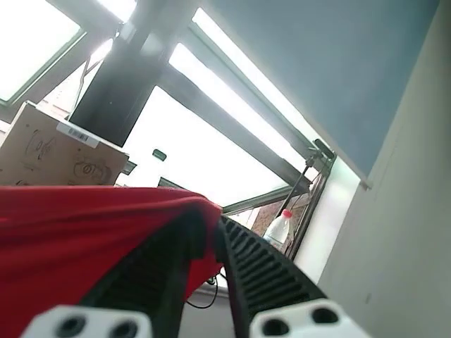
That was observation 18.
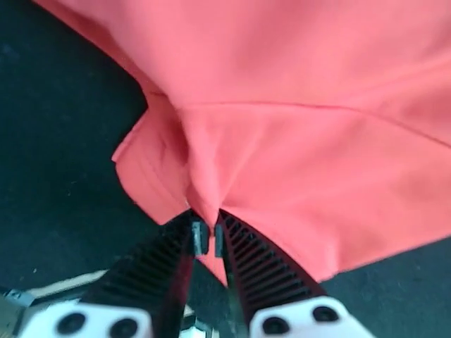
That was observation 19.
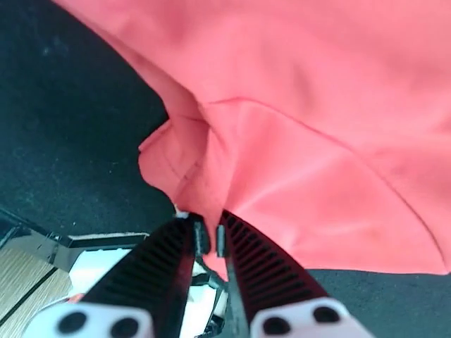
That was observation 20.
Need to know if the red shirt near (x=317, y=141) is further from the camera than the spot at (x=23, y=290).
no
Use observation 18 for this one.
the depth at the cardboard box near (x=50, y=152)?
49.5 cm
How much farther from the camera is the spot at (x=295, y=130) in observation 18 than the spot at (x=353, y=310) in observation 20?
48.6 cm
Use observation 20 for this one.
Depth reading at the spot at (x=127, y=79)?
13.2 cm
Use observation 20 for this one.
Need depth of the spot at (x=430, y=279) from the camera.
18.4 cm
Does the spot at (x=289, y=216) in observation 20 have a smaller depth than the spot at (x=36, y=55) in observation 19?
no
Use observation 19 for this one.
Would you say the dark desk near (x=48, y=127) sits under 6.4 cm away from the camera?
no
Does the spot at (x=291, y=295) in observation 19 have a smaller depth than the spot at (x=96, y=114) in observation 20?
yes
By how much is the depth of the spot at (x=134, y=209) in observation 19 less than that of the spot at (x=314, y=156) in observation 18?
54.6 cm
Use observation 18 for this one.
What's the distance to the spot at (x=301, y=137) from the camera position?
71.1 cm
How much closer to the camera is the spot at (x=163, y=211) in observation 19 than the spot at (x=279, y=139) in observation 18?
55.7 cm
